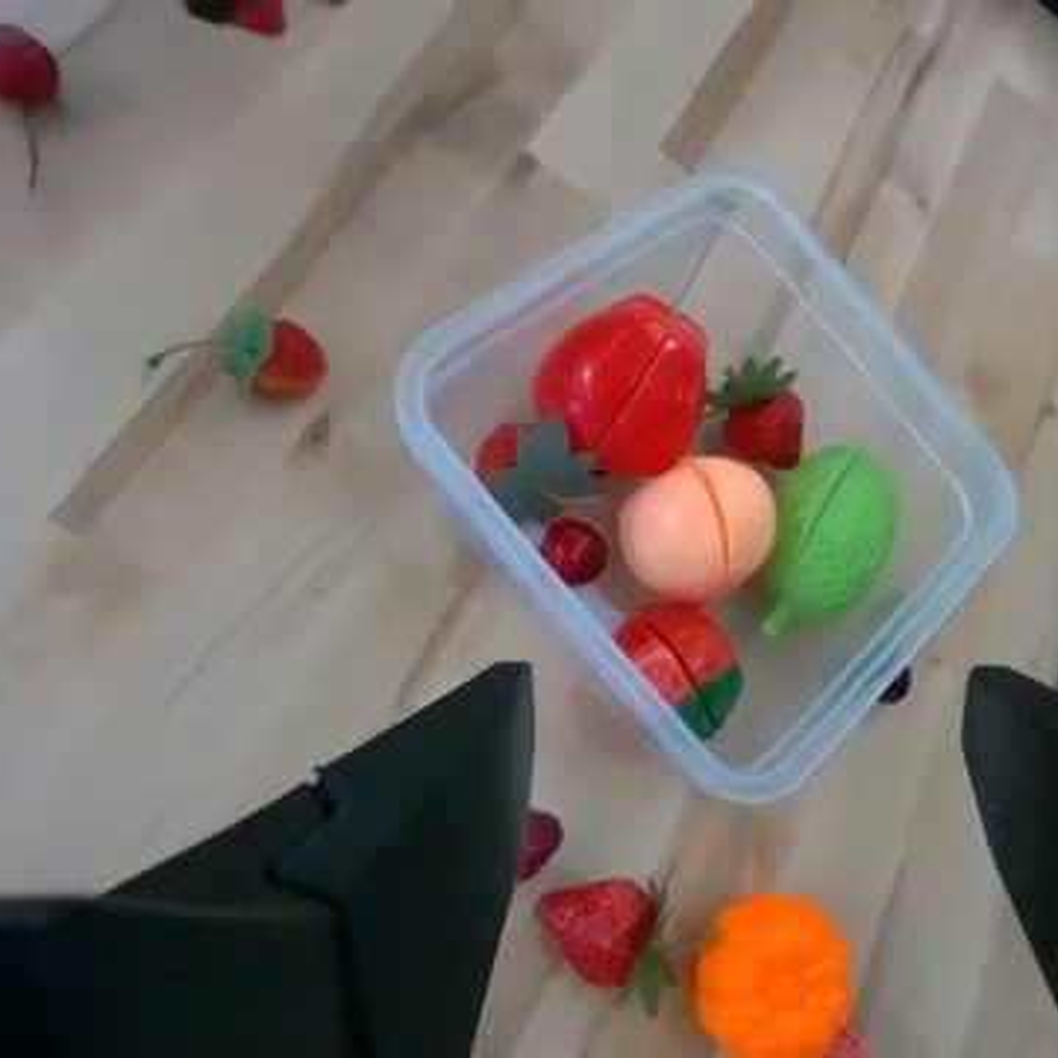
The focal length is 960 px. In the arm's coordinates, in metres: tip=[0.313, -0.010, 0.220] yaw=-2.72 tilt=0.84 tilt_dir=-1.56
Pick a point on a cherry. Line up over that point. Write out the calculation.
Cherry: pixel (13, 69)
Spot straight below the gripper: (416, 856)
Gap right in the image ≈ -0.157 m
Gap up in the image ≈ 0.234 m
Image right, in the arm's axes = (cos(yaw), sin(yaw)) = (cos(-2.72), sin(-2.72)) = (-0.912, -0.409)
Image up, in the arm's axes = (-sin(yaw), cos(yaw)) = (0.409, -0.912)
Move = gap right × image right + gap up × image up = -0.157 × (-0.912, -0.409) + 0.234 × (0.409, -0.912) = (0.239, -0.149) m
Target = tip + move = (0.313, -0.010) + (0.239, -0.149) = (0.552, -0.159) m
Distance to move = √(0.239² + (-0.149)²) = 0.282 m
Lined up before the move (within 0.02 m)? 0.282 ≥ 0.02, so no
